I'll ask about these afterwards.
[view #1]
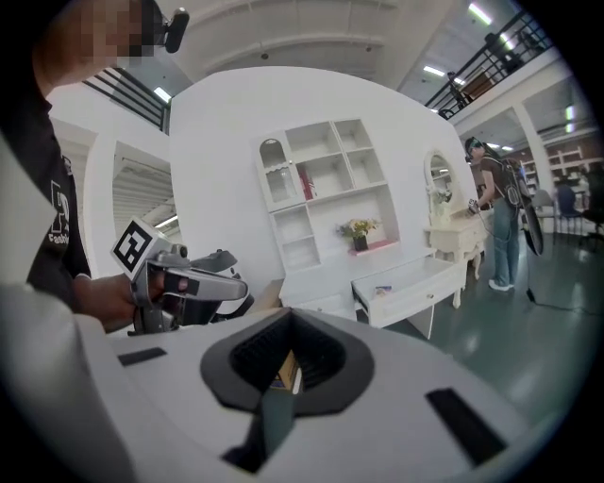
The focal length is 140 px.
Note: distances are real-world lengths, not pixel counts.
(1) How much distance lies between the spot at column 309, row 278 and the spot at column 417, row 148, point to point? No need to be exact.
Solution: 1.9 m.
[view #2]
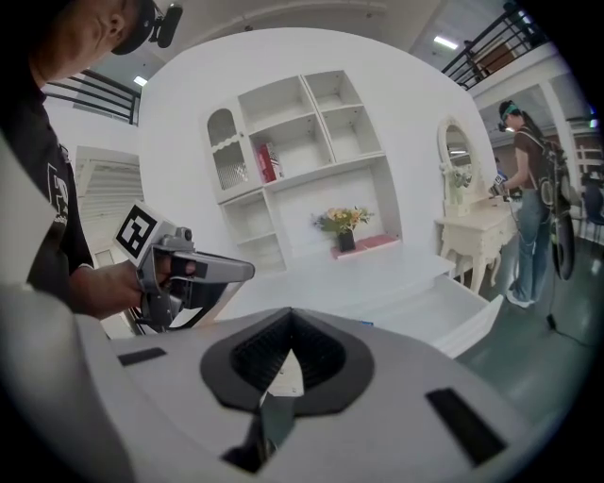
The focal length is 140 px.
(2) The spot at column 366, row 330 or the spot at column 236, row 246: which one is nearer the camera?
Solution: The spot at column 366, row 330.
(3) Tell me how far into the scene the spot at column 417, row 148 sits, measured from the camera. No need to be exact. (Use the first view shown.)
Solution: 1.2 m.
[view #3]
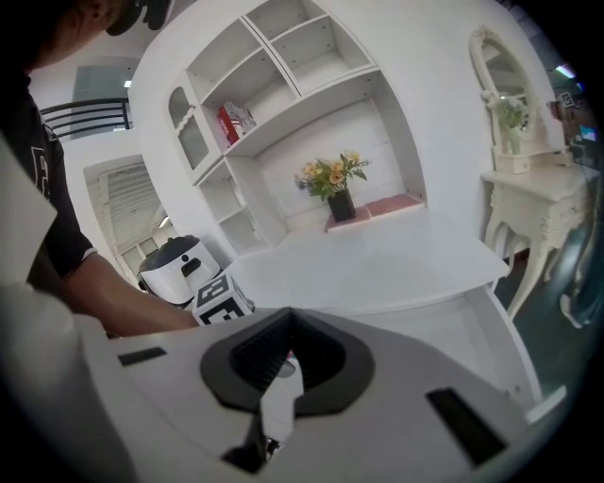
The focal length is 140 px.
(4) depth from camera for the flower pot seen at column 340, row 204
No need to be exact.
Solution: 0.6 m.
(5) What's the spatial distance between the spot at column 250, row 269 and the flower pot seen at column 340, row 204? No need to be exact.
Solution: 0.5 m.
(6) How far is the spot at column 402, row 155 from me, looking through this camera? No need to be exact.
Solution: 0.5 m.
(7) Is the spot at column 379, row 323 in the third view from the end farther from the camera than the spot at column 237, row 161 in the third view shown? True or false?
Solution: False.
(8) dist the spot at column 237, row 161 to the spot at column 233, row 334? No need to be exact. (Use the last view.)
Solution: 0.7 m.
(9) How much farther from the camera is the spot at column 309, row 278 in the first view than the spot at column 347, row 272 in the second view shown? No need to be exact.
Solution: 0.3 m.
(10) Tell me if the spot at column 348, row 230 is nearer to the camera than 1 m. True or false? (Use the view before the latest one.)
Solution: True.
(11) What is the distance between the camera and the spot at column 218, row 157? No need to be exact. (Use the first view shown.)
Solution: 1.3 m.
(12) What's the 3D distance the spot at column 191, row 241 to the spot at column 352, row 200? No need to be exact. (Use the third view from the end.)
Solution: 1.7 m.
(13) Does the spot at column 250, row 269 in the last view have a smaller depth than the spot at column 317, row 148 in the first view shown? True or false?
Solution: True.
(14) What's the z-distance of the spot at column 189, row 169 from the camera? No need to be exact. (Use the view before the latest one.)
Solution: 1.0 m.
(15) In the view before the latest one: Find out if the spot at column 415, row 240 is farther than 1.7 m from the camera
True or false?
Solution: False.
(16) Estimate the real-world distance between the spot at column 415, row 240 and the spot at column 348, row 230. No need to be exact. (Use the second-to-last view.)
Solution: 0.7 m.
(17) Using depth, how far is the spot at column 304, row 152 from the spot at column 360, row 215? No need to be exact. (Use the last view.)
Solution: 0.4 m.
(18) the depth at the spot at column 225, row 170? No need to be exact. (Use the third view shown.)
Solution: 0.7 m.
